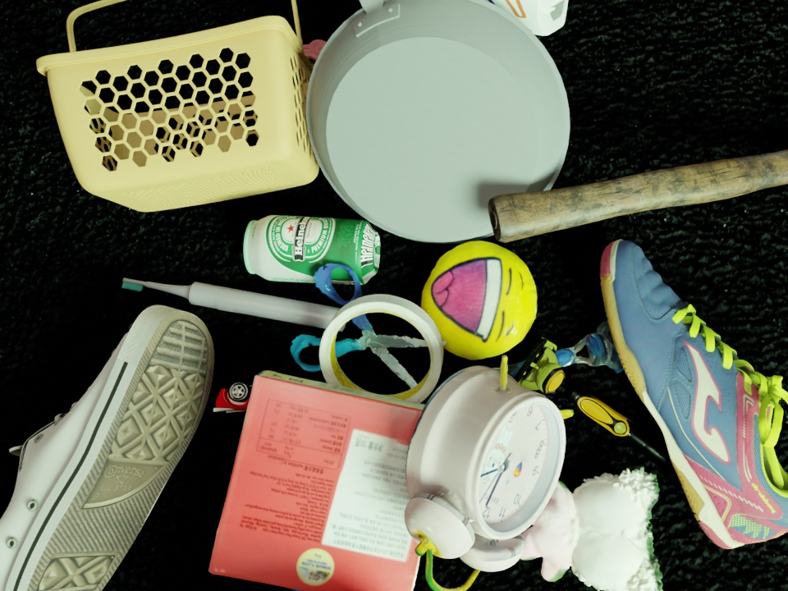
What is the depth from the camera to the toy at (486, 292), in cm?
59.9
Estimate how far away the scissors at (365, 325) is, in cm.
58.8
